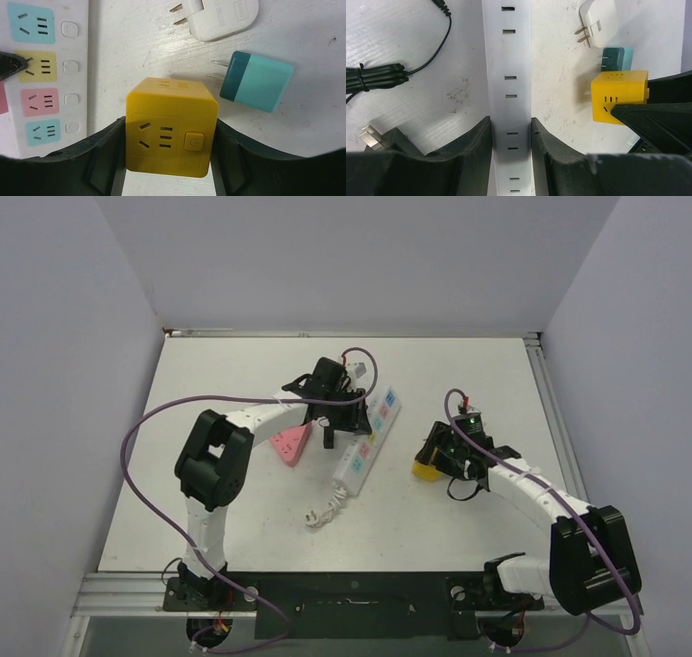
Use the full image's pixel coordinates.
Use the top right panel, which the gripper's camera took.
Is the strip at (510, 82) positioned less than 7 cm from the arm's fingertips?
yes
